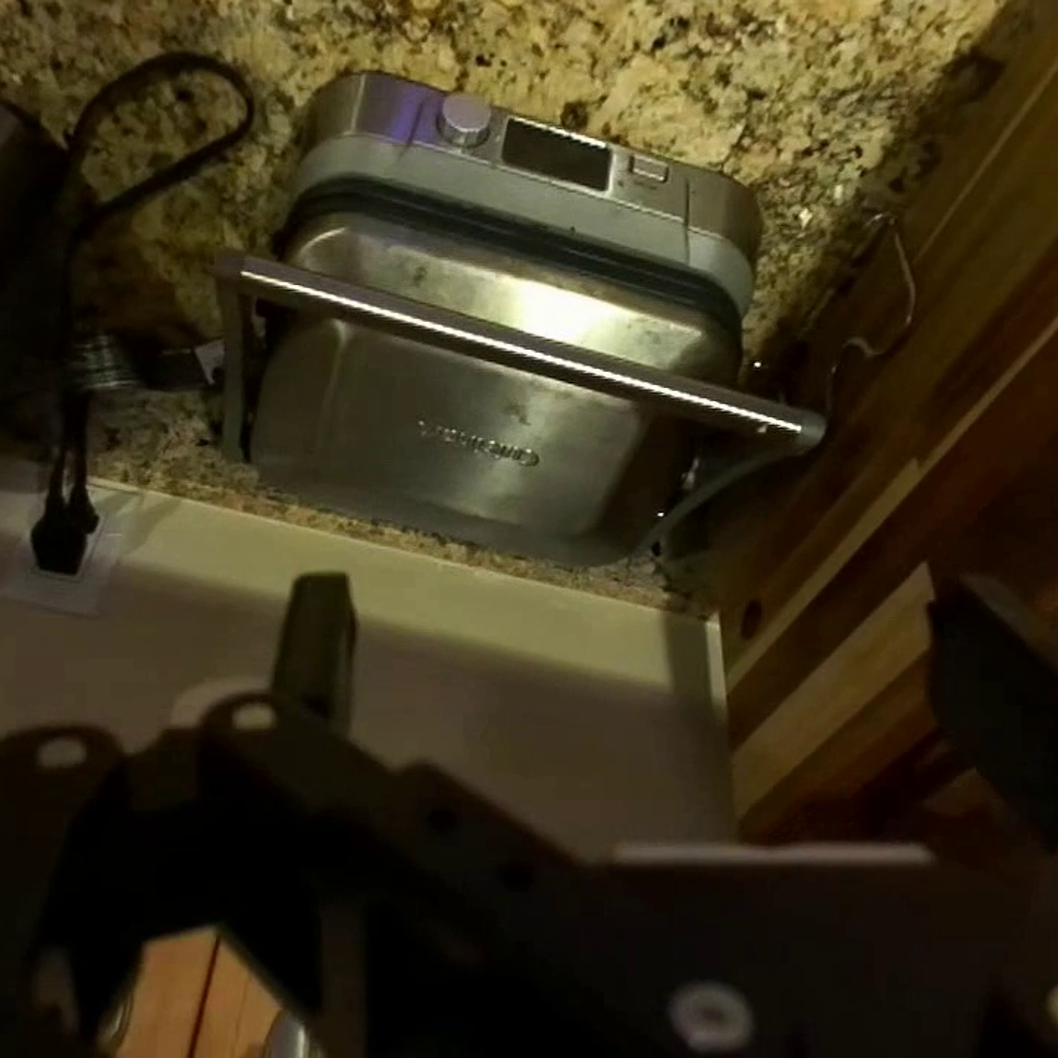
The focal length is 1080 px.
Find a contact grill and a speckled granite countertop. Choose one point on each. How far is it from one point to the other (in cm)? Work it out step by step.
Contact grill: pixel (482, 428), depth ≈ 67.0 cm
Speckled granite countertop: pixel (823, 88), depth ≈ 64.4 cm
Gap across the image ≈ 28.5 cm
Depth gap = 67.0 - 64.4 = 2.6 cm
Total distance = sqrt(gap across the image^2 + depth gap^2) = sqrt(28.5^2 + 2.6^2) = 28.6 cm
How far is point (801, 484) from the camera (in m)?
0.727
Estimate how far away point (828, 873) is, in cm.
9.5
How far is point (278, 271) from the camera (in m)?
0.544
